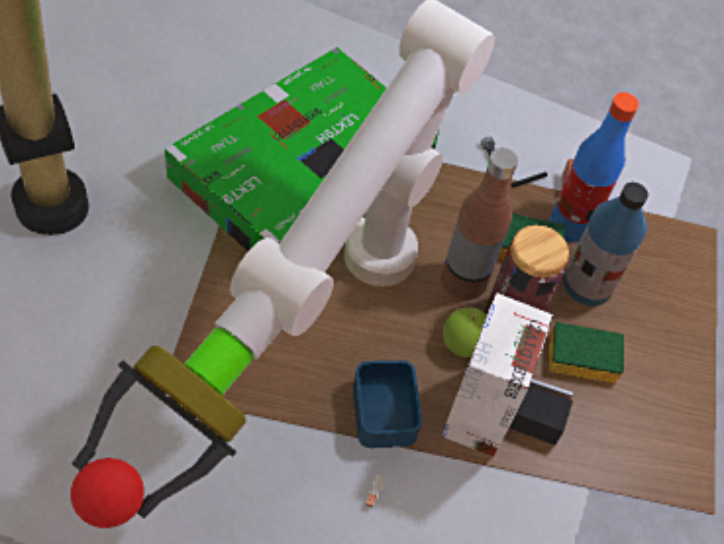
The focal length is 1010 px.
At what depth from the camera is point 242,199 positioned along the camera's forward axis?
1228 mm

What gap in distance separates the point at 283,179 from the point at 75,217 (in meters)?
0.245

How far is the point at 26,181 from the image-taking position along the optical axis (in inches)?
46.94

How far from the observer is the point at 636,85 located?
9.233 ft

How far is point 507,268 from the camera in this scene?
3.720ft

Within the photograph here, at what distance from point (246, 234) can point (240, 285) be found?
0.260m

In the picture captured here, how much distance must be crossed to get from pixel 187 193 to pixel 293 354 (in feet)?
0.846

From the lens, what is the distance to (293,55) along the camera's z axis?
4.778ft

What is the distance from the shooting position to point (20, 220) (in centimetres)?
123.6

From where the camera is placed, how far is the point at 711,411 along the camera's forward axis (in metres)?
1.190

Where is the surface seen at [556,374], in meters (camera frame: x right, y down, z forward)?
(0.235, 0.123, 1.198)

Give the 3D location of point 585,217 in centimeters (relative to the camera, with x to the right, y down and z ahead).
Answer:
(28.5, -7.1, 127.2)

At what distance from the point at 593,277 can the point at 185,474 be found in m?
0.553

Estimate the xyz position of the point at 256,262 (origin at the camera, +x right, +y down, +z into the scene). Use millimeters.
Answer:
(-99, -9, 971)

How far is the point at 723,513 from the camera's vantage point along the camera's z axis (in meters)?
2.084

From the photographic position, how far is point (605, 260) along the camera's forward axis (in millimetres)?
1182
